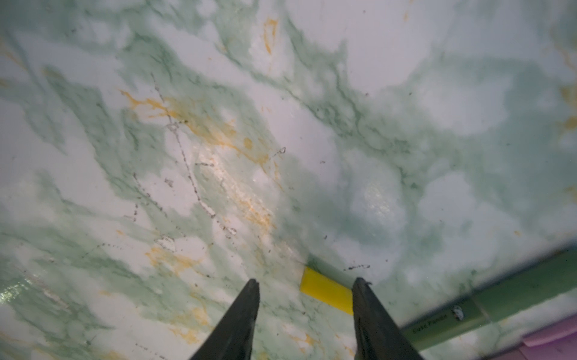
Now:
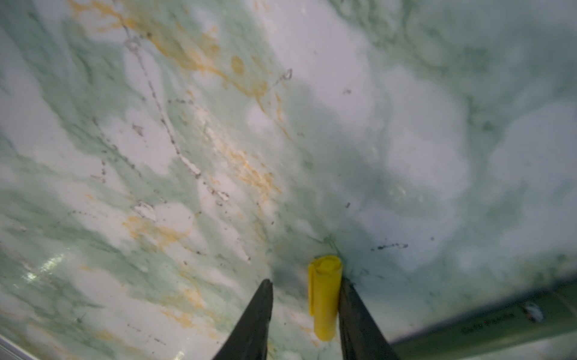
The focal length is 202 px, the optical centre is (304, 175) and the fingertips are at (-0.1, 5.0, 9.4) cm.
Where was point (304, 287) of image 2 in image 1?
[293, 302]
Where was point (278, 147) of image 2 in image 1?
[275, 196]
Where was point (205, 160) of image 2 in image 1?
[219, 205]
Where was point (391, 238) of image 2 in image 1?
[357, 261]
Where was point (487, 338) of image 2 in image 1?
[430, 334]
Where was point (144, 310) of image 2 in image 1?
[153, 329]
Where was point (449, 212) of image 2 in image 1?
[396, 242]
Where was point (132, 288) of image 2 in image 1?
[146, 309]
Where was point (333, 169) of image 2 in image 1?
[314, 211]
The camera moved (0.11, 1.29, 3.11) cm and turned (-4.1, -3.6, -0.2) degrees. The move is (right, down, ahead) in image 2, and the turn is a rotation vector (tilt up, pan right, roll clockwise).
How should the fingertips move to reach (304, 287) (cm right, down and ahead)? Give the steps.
Same point in image 1: (293, 302)
Lens distortion: small
Without the rotation = (293, 302) rotated by (4.1, 3.6, 0.2) degrees = (305, 282)
Disparity in y = 282 − 287 = -5 px, too small to triangulate
Depth ≈ 9.9 cm
Right of the camera ≈ 0.0 cm
Down from the camera ≈ 5.2 cm
Offset = (right, down, depth) − fingertips = (0.0, 5.2, 9.9) − (-0.1, 5.0, 9.4) = (0.1, 0.2, 0.5) cm
Between the fingers? yes
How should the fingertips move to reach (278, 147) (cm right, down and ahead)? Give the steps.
Same point in image 1: (275, 196)
Lens distortion: small
Without the rotation = (275, 196) rotated by (4.1, 3.6, 0.2) degrees = (288, 181)
Disparity in y = 181 − 147 = 34 px
Pixels from centre = 181 − 175 = 6 px
Depth = (focal length × move down − pixels from centre × move ahead) / disparity = (202 × 1.29 − 6 × 3.11) / 34 = (260.58 − 18.66) / 34 = 241.92 / 34 = 7.1 cm
Right of the camera = (x − centre x) × depth / focal length = (278 − 304) × 7.1 / 202 = -0.9 cm
Down from the camera = (y − centre y) × depth / focal length = (147 − 175) × 7.1 / 202 = -1.0 cm
Offset = (right, down, depth) − fingertips = (-0.9, -1.0, 7.1) − (-0.1, 5.0, 9.4) = (-0.8, -6.0, -2.3) cm
Between the fingers? no
